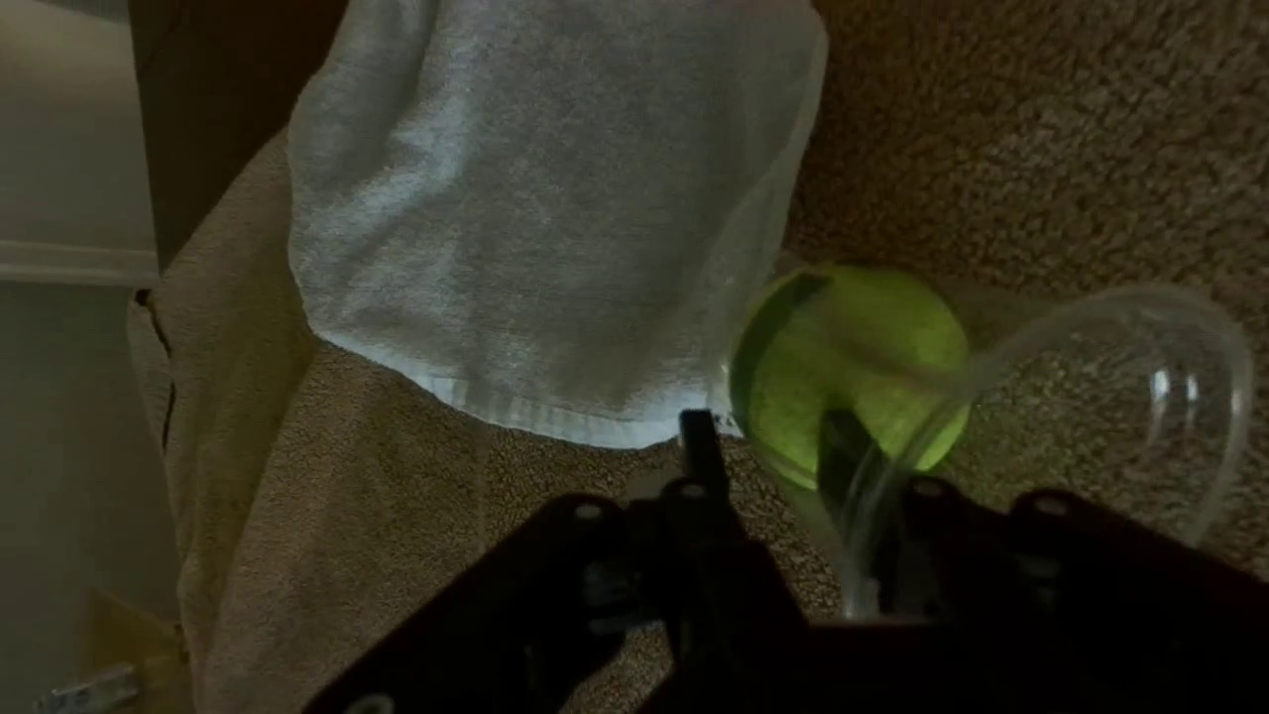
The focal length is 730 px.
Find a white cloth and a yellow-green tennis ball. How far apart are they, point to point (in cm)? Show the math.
White cloth: at (548, 145), depth ≈ 32.0 cm
Yellow-green tennis ball: at (853, 345), depth ≈ 18.1 cm
Offset across the image ≈ 13.0 cm
Depth offset = 32.0 - 18.1 = 13.9 cm
Straight-line distance = sqrt(offset across the image^2 + depth offset^2) = sqrt(13.0^2 + 13.9^2) = 19.0 cm
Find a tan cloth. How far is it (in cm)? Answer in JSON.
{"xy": [1037, 157], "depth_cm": 20.2}
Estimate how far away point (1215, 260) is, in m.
0.178
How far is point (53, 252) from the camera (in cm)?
173.3
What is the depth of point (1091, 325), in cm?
19.6
